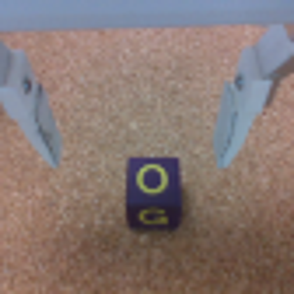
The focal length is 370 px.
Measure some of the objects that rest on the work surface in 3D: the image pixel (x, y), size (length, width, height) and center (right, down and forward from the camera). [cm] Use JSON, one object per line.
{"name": "purple letter cube", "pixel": [152, 183], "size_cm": [3.7, 3.4, 3.4], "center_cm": [0.4, 3.2, 24.5]}

